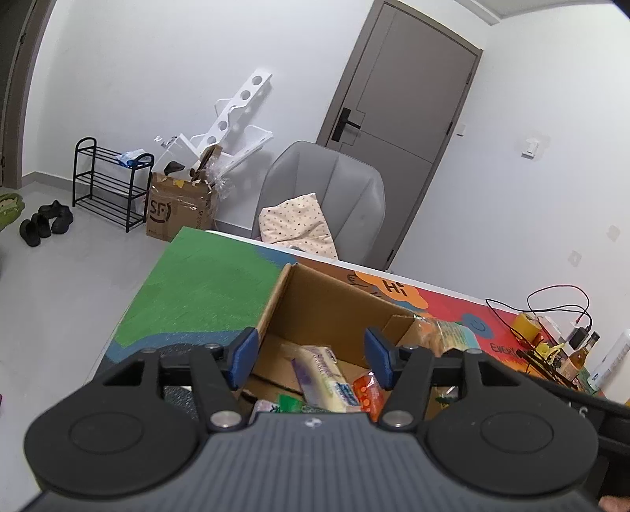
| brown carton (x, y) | [179, 212] |
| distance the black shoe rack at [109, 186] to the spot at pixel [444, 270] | 241.0 cm |
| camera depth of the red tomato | not in the image |
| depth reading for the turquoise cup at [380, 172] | no turquoise cup visible |
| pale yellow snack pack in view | true |
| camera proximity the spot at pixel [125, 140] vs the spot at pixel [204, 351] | the spot at pixel [204, 351] |
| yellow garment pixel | not visible |
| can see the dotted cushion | true |
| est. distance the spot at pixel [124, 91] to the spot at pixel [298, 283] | 212.5 cm |
